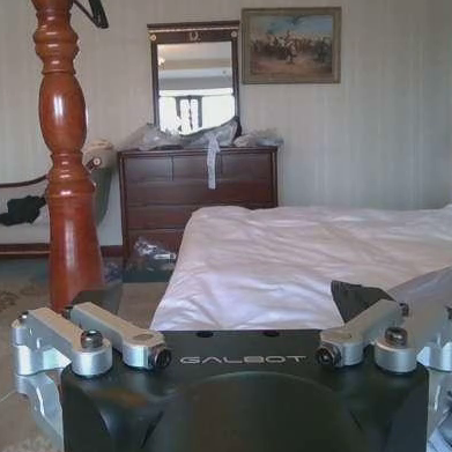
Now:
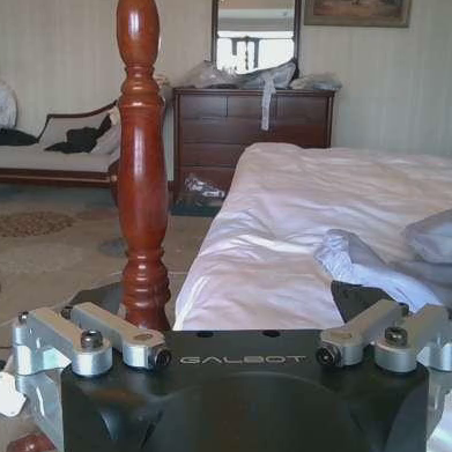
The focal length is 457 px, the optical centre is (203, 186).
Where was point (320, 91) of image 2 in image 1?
[263, 147]
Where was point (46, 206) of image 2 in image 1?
out of view
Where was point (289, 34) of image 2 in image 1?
[230, 90]
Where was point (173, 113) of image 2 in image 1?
[119, 178]
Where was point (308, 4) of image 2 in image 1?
[244, 64]
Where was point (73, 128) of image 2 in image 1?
[14, 198]
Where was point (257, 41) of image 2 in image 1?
[200, 98]
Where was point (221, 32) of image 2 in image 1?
[164, 92]
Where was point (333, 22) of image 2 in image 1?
[270, 81]
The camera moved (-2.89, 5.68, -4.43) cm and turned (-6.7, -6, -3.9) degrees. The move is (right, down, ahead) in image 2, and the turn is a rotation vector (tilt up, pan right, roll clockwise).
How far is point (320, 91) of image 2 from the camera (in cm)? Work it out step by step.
Match in image 1: (263, 147)
Lens distortion: small
Without the rotation = (263, 147) rotated by (6.7, 6, 3.9) degrees = (318, 97)
Shift in y = 97 - 91 = 6 px, too small to triangulate
Depth by eye ≈ 324.6 cm
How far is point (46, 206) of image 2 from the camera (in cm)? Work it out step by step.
Match in image 1: out of view, so can't triangulate
Depth by eye ≈ 340.4 cm
